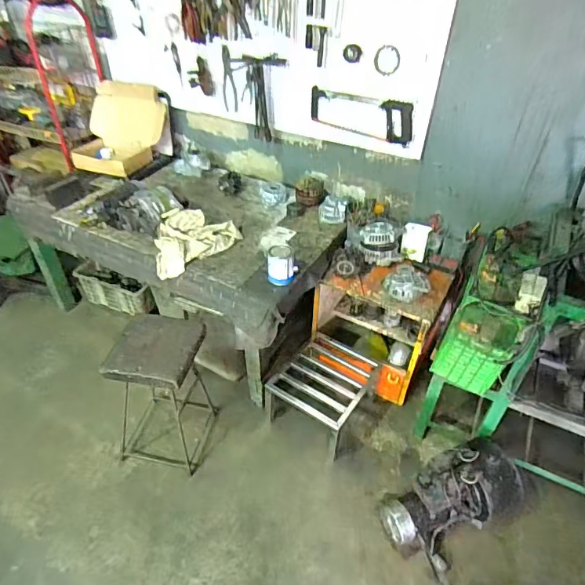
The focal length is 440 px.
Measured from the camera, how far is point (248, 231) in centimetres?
165.7

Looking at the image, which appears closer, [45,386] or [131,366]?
[131,366]

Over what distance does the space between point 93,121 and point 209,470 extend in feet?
5.366

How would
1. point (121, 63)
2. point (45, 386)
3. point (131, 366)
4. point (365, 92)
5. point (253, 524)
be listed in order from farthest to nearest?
point (121, 63), point (45, 386), point (365, 92), point (253, 524), point (131, 366)

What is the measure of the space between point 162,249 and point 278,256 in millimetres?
417

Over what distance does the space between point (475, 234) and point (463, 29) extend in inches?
27.13

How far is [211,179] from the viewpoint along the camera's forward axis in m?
1.978

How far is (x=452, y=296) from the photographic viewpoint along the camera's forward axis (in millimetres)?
1726

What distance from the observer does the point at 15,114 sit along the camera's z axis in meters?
2.270

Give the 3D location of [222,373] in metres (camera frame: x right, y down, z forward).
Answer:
(-0.290, 0.335, 1.804)

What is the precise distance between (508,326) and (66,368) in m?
1.663

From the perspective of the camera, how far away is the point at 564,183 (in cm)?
143.3

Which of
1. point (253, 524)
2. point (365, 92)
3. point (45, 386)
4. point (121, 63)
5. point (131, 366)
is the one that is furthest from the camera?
point (121, 63)

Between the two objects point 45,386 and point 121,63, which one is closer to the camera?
point 45,386

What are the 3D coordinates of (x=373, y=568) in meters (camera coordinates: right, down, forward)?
(0.238, 0.811, 1.281)

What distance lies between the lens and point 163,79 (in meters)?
1.916

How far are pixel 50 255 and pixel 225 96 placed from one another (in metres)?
1.025

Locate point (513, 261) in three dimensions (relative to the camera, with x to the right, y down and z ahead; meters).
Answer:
(0.694, -0.097, 1.372)

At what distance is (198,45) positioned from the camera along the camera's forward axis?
1.734 metres

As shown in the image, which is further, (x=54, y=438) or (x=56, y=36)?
(x=56, y=36)

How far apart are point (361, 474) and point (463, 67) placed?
1.369 m

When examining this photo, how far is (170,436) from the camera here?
1556 millimetres

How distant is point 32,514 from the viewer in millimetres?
1374
